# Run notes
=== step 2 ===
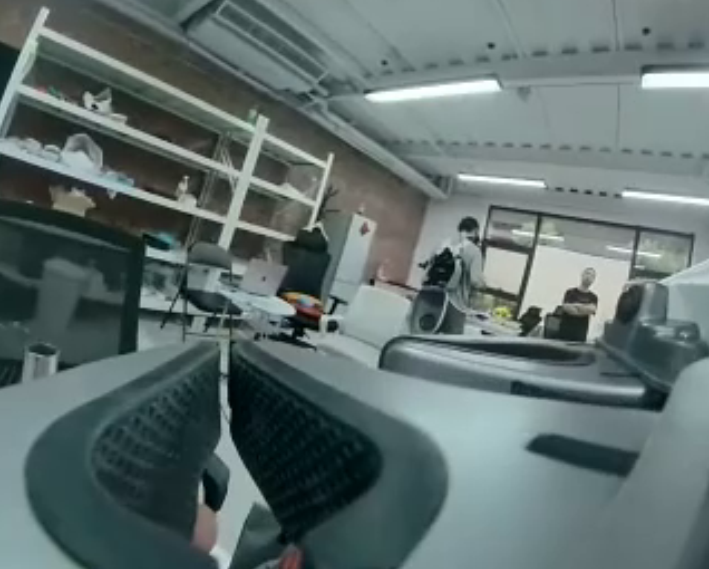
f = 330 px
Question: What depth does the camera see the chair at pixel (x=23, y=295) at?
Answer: 1.6 feet

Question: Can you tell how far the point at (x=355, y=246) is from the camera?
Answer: 15.3 feet

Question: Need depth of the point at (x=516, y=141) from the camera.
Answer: 14.7 feet

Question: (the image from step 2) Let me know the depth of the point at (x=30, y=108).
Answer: 5.2 feet

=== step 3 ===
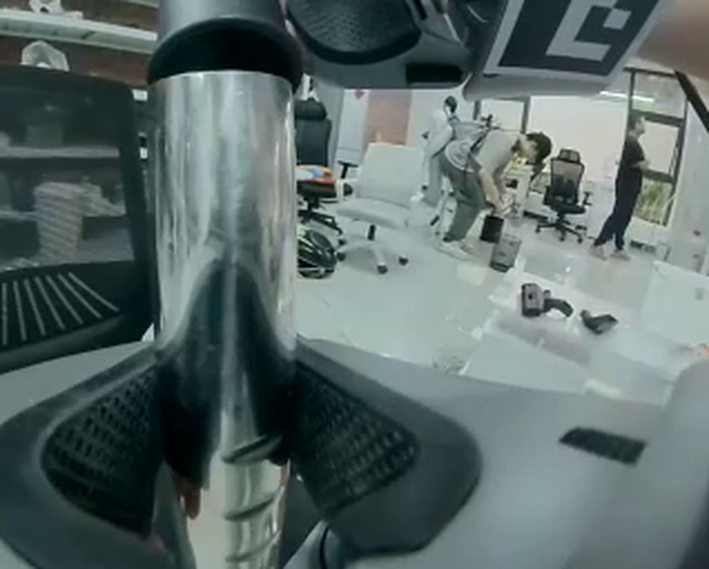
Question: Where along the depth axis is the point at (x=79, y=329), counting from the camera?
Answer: 1.5 feet

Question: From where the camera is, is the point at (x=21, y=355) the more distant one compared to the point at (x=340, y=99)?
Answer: No

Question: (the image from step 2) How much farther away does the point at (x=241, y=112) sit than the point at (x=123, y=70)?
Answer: 5.2 feet

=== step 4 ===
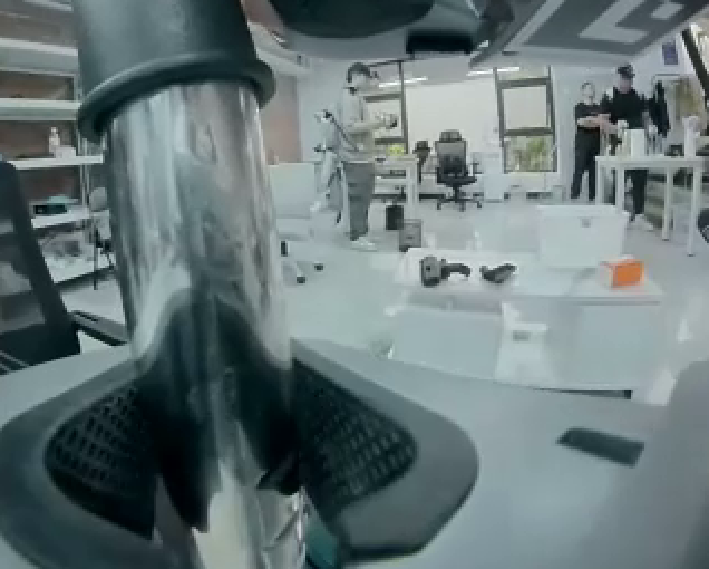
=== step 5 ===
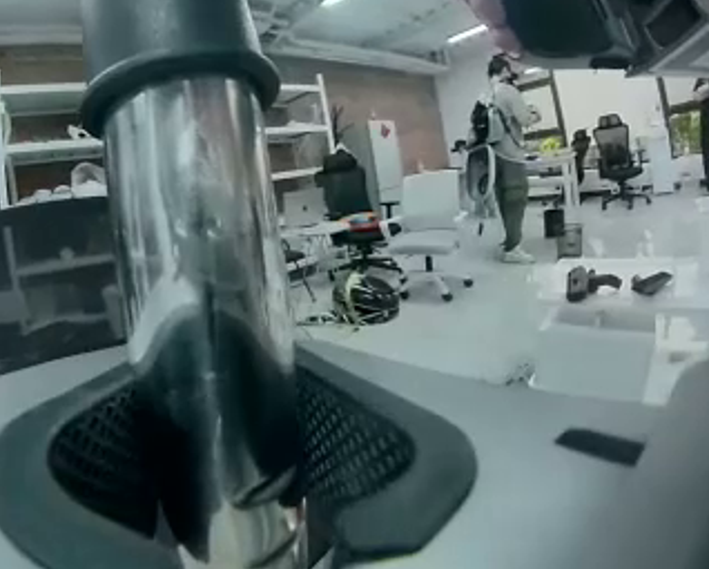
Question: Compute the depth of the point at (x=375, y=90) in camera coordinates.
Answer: 16.5 feet

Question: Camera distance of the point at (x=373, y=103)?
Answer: 16.4 feet

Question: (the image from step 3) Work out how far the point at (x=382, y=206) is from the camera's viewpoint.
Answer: 9.0 feet

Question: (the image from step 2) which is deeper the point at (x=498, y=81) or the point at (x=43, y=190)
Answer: The point at (x=498, y=81)

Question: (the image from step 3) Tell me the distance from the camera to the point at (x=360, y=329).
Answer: 6.3 feet

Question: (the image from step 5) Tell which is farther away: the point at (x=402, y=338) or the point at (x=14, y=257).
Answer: The point at (x=402, y=338)

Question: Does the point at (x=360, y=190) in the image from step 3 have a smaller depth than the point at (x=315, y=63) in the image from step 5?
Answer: Yes

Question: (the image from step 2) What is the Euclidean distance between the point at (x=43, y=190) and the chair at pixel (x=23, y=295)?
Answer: 7.6 feet

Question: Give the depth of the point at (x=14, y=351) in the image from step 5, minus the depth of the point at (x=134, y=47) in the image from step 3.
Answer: -4.6 feet

